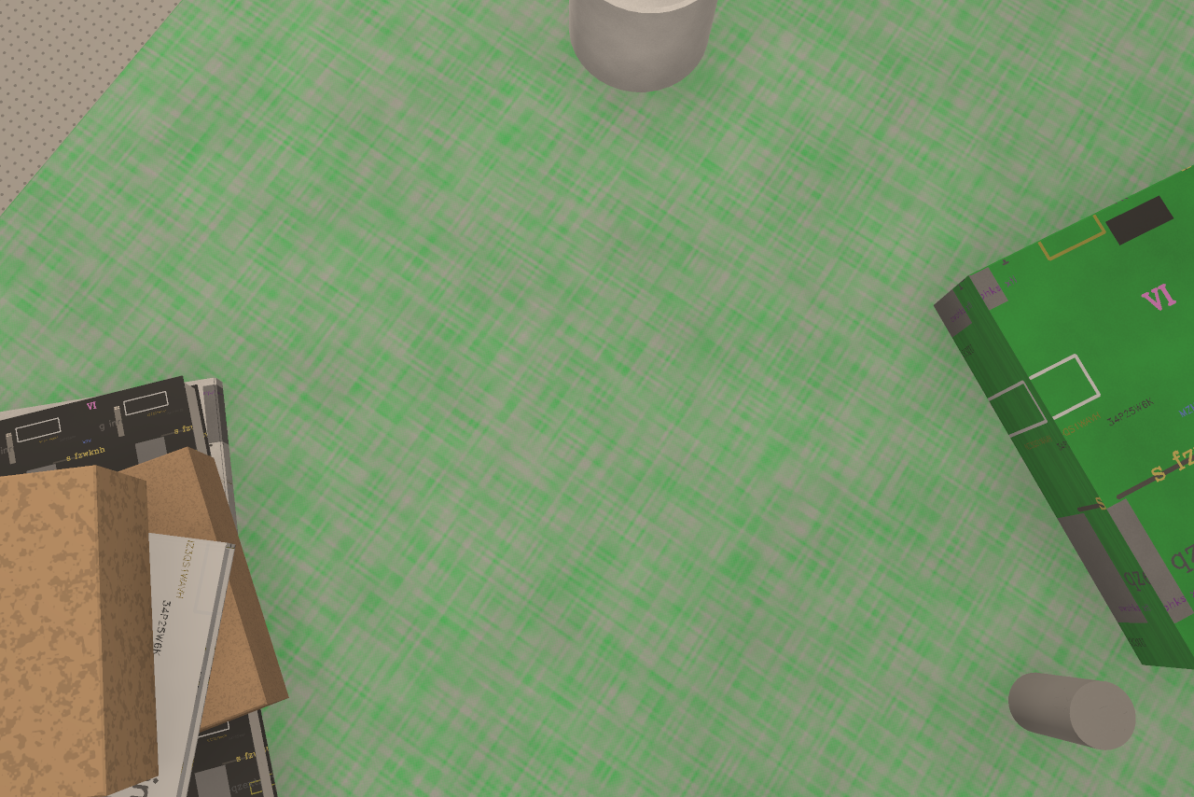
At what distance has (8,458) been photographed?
1.680 ft

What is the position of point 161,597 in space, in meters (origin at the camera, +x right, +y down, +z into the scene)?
(-0.189, 0.086, 0.451)

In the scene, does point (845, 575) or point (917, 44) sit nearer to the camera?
point (845, 575)

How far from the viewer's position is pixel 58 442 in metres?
0.514

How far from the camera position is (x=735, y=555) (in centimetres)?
54.3

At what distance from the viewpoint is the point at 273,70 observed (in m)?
0.593

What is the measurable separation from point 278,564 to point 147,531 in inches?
3.63

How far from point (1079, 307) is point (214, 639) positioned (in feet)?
1.445

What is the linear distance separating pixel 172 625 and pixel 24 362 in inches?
7.88

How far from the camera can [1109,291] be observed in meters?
0.520

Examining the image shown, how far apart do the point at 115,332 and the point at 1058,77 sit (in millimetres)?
549

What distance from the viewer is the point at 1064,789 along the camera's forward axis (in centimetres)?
52.3

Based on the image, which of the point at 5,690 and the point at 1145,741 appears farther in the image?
the point at 1145,741

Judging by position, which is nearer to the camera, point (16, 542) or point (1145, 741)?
point (16, 542)

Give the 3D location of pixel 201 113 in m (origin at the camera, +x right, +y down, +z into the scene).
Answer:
(-0.223, -0.161, 0.587)

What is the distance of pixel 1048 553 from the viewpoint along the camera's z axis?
0.547 metres

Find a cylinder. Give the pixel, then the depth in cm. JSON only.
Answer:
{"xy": [1073, 709], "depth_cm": 46.6}

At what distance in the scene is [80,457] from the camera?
0.513 m
